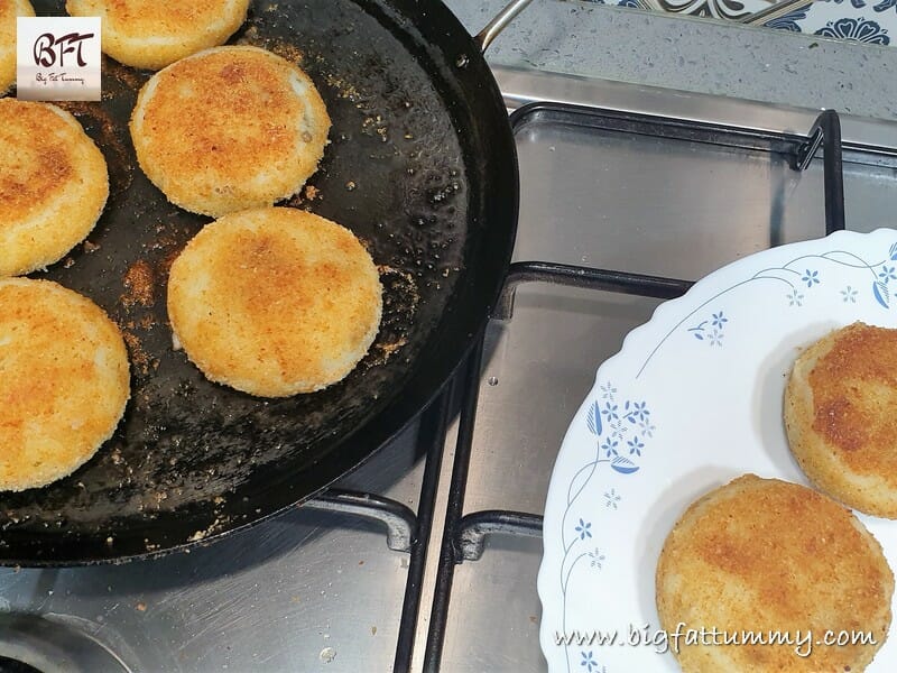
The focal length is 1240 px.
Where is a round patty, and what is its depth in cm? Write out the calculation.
Pixel: (274, 302)
Edge pixels: (168, 295), (381, 306)
Size in pixels = √((381 - 168)² + (306 - 295)²) = 213 px
Actual size ≈ 7.5 cm
Distance from the camera = focal length × actual size / size in pixels = 1240 × 7.5 / 213 = 43.7 cm
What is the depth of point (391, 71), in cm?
49.2
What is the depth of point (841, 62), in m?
0.55
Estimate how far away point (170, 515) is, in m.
0.42
